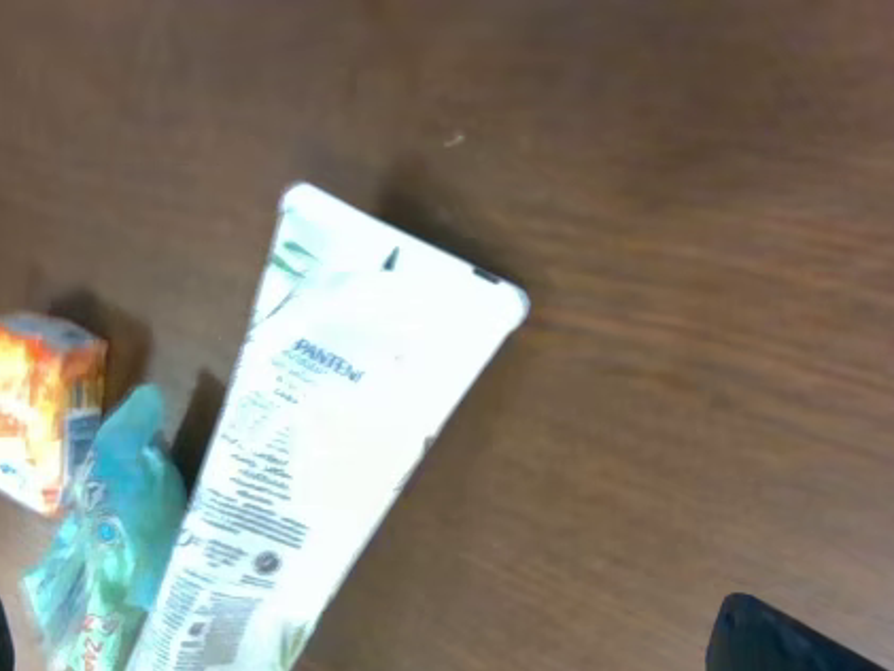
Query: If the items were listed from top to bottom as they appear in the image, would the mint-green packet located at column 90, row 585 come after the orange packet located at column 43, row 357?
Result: Yes
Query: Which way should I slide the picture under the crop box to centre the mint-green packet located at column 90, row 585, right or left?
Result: Right
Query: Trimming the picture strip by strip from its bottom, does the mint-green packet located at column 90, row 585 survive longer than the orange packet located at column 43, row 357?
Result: No
